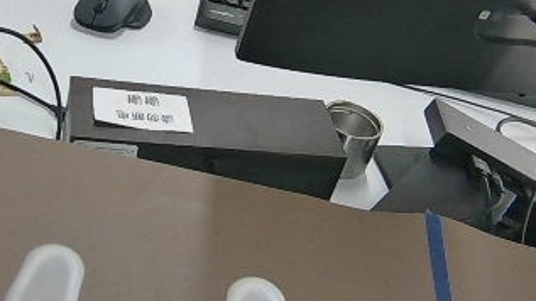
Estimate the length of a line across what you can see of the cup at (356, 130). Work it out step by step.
Physical size ≈ 6.6 cm
Edge pixels: (351, 102), (365, 172)
Size in the image = sqrt((365 - 351)^2 + (172 - 102)^2) = 71 px
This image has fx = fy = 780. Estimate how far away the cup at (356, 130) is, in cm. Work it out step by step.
Depth = focal length * physical size / size in the image = 780 * 6.6 / 71 = 72.5 cm
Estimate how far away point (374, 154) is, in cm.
75.4
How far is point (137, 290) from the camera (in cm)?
43.9
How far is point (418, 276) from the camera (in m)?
0.493
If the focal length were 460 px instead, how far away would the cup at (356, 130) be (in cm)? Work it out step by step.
Depth = focal length * physical size / size in the image = 460 * 6.6 / 71 = 42.8 cm
